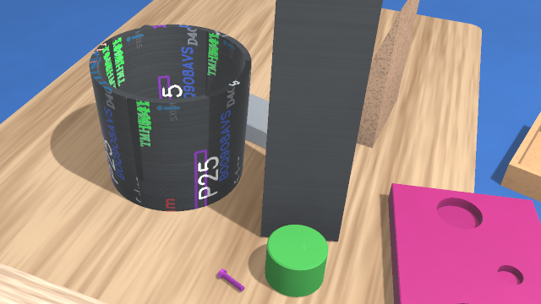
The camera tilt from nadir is 52°.
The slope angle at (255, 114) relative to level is 0°.
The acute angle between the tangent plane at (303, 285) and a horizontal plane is 90°.
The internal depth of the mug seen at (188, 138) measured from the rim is 7.3cm.
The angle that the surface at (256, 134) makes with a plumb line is 0°.
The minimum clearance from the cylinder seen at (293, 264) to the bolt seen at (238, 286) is 1.3cm.
